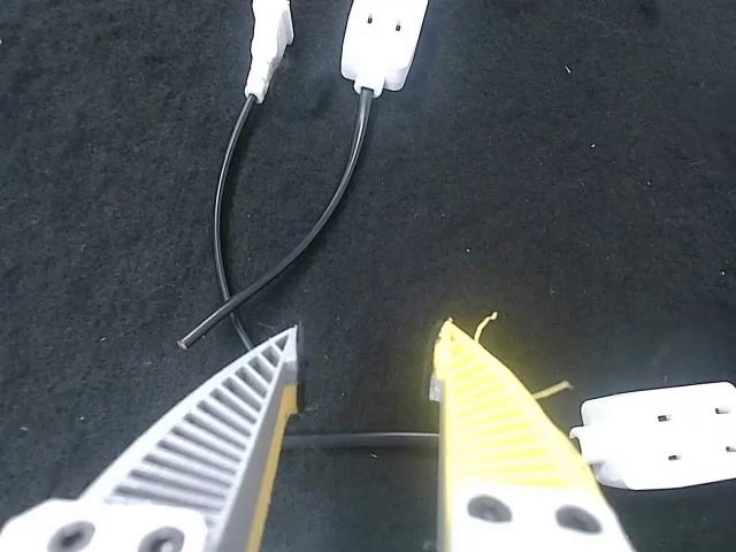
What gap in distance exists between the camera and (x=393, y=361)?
188mm

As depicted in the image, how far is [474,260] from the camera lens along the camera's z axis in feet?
0.680

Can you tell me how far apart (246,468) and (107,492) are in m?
0.020

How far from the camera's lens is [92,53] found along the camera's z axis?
23.5cm

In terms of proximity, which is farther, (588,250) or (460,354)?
(588,250)

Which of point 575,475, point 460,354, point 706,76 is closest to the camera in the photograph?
point 575,475

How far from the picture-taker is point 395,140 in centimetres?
23.0

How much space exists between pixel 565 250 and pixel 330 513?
13.4 cm

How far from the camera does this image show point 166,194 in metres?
0.209

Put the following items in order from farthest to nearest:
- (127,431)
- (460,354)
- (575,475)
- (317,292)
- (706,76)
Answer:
(706,76) > (317,292) > (127,431) > (460,354) > (575,475)

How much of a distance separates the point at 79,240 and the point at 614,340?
0.204 metres

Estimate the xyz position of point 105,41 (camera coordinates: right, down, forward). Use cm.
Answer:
(-11.3, -10.3, 23.9)

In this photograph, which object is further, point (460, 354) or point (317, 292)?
point (317, 292)

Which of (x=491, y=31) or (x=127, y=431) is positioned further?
(x=491, y=31)

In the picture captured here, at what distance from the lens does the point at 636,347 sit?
197 millimetres

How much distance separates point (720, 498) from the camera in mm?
176

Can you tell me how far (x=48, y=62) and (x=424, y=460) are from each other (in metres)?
0.229

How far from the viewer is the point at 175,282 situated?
19.4 centimetres

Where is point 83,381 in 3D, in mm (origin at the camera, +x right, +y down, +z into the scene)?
(-91, 38, 177)

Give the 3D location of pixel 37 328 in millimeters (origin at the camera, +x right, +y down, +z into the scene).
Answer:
(-110, 21, 183)

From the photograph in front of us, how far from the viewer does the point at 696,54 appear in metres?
0.267

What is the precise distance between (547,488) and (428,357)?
109 millimetres

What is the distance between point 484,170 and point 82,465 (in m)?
0.186
